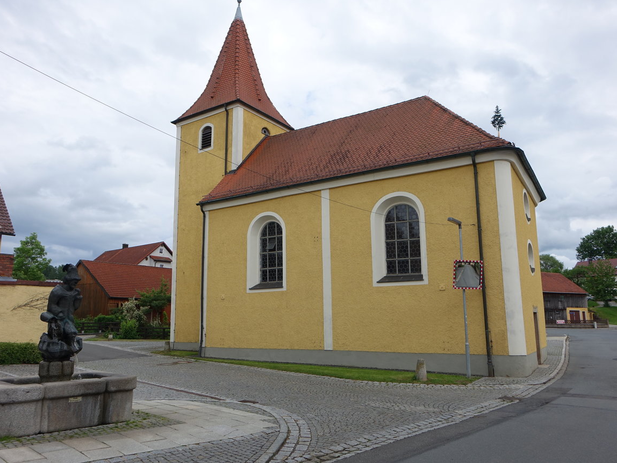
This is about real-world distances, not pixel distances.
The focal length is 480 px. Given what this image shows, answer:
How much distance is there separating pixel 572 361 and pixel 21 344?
60.6ft

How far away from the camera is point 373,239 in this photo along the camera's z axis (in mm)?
14951

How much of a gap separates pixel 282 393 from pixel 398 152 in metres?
8.61

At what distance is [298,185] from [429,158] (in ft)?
15.7

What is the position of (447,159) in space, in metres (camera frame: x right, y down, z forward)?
(4.06, -2.09, 13.95)

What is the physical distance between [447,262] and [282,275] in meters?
6.14

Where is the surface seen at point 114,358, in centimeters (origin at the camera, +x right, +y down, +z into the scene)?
(-729, 476, 1776)

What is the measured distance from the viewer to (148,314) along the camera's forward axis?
3210 cm

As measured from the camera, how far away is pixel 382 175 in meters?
15.2

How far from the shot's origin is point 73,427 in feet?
20.9

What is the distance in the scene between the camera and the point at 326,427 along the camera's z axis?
7.19 metres

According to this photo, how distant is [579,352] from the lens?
20691 mm

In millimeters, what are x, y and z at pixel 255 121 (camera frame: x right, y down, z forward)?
(-2457, -5116, 22047)

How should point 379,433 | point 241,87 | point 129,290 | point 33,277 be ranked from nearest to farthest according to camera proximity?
point 379,433, point 241,87, point 129,290, point 33,277

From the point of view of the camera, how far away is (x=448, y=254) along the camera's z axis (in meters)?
13.6

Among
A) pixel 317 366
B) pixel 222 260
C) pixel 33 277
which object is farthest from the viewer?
pixel 33 277

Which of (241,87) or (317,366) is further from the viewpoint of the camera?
(241,87)

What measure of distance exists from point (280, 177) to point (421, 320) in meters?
7.69

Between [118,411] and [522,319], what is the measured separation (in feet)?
32.8

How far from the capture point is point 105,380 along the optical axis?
21.9ft

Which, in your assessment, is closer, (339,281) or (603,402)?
(603,402)

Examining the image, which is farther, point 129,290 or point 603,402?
point 129,290

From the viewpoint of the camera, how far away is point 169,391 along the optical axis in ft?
34.2
